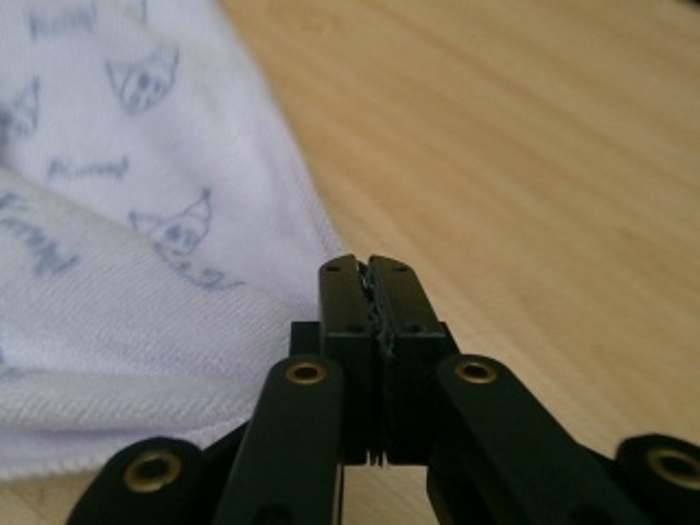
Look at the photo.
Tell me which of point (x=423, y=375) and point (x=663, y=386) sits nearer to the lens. Point (x=423, y=375), I think.
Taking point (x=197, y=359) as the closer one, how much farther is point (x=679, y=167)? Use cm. Roughly 10.6 centimeters.
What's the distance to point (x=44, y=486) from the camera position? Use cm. It's 9.6 centimeters away.
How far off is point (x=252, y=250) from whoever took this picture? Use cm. It's 15.1 centimeters away.
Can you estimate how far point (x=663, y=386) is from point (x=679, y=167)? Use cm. That's roughly 10.8 centimeters.
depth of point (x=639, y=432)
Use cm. Somewhere near 16.0 centimeters.
